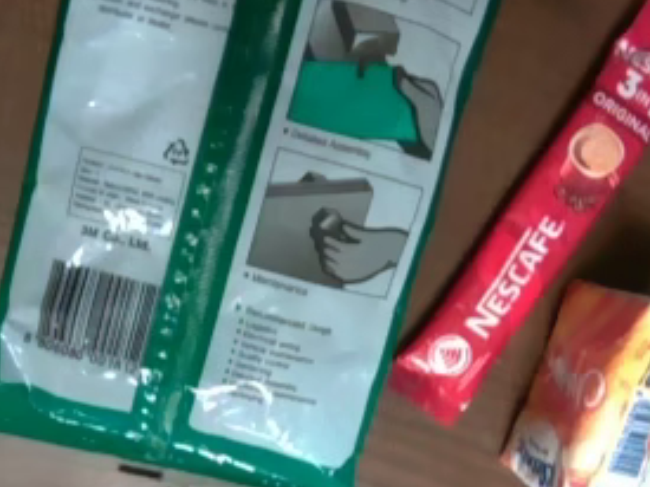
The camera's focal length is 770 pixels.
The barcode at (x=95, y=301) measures 3.5 cm across.
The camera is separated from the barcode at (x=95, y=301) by 25.5 cm.
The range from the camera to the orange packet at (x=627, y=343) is 23.2 cm.
